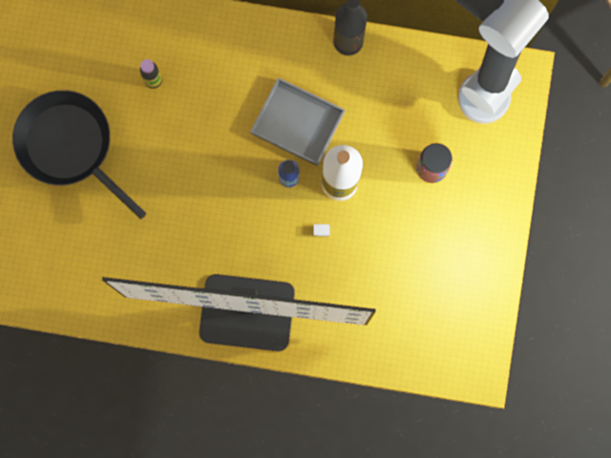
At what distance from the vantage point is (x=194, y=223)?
3.154 meters

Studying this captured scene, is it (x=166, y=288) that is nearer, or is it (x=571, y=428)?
(x=166, y=288)

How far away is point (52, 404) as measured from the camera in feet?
12.799

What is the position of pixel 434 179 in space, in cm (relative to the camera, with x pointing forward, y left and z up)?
(311.9, -31.4, 11.9)

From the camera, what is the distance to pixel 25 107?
10.338ft

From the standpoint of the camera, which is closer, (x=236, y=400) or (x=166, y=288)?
(x=166, y=288)

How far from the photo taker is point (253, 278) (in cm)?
312.6

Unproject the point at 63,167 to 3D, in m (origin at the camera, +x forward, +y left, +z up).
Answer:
(3.170, 0.597, 0.152)

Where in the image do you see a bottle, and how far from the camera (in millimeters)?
(349, 28), 3022 millimeters

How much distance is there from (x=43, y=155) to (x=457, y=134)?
3.368ft

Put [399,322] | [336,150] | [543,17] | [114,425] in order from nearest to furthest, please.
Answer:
[543,17]
[336,150]
[399,322]
[114,425]

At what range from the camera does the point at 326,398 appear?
3.907 m

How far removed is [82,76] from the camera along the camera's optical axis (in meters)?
3.210

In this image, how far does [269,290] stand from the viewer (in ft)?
10.236

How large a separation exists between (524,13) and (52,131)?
123.3 cm

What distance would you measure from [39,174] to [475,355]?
1.152 metres

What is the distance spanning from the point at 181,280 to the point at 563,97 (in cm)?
154.3

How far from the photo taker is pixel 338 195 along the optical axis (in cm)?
309.1
